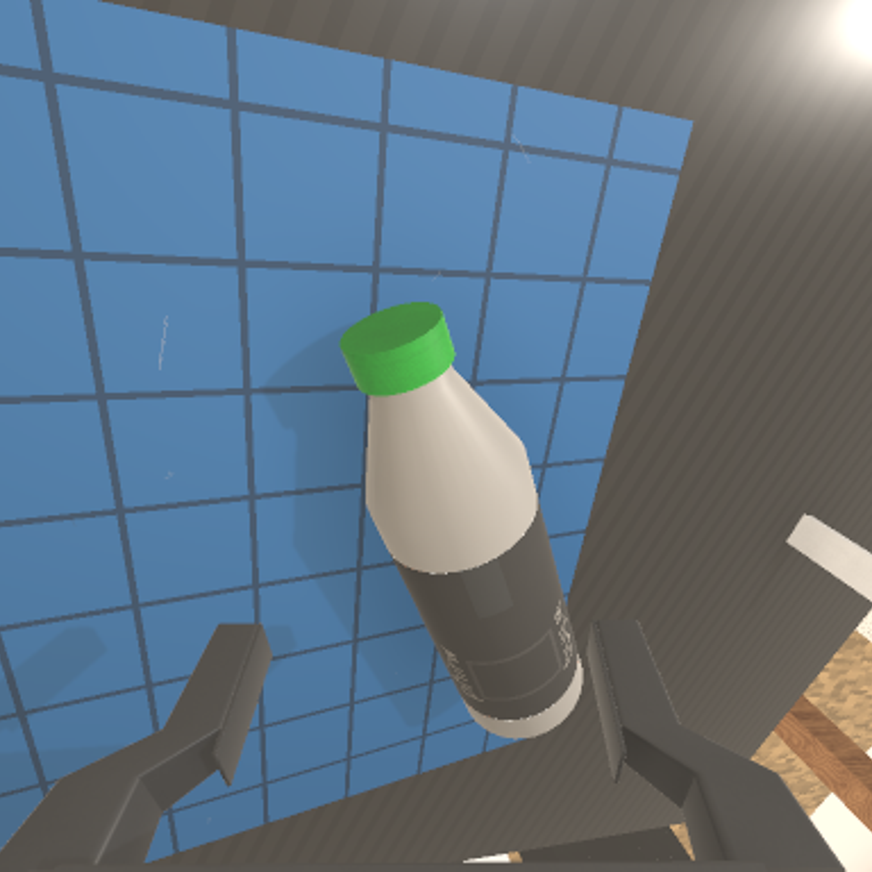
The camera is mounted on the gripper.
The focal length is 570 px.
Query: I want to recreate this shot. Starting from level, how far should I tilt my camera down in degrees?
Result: 55 degrees
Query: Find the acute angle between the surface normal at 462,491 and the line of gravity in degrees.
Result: 23 degrees
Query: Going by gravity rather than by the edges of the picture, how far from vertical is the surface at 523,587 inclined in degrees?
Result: 75 degrees
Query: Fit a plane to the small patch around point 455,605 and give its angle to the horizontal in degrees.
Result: 36 degrees
